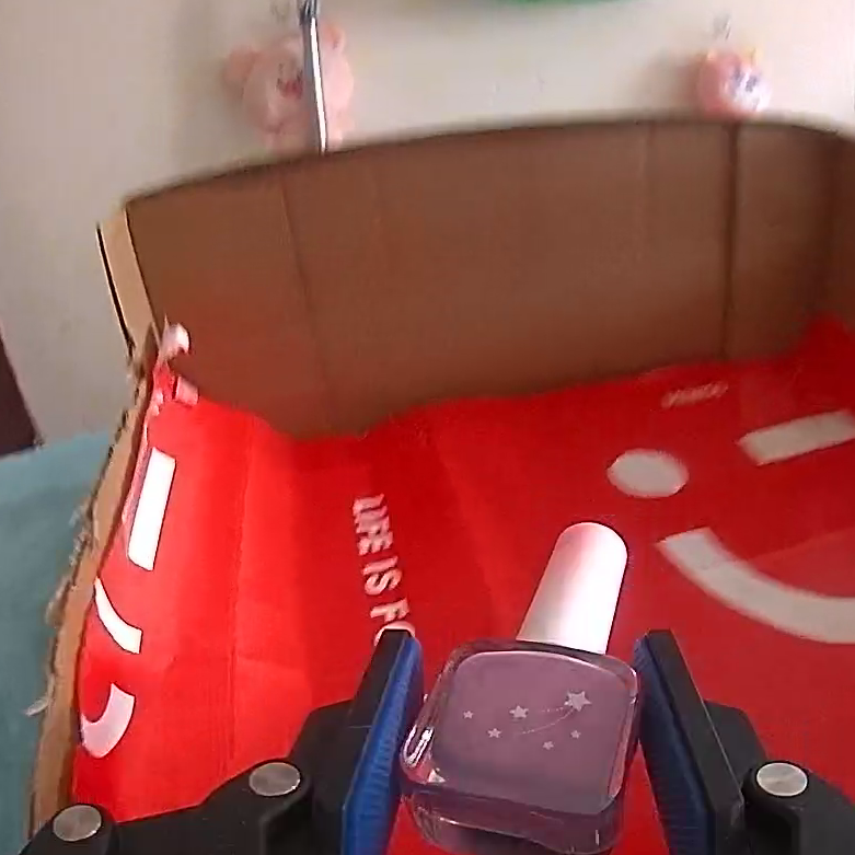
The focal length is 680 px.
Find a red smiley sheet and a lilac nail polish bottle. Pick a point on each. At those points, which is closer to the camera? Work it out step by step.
Red smiley sheet: at (811, 507), depth ≈ 26.4 cm
Lilac nail polish bottle: at (519, 744), depth ≈ 9.5 cm
Depths: 9.5 < 26.4
Closer to the camera: lilac nail polish bottle
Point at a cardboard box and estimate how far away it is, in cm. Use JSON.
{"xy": [361, 285], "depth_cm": 28.0}
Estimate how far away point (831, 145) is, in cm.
29.5
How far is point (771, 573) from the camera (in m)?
0.23
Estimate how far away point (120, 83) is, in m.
0.83
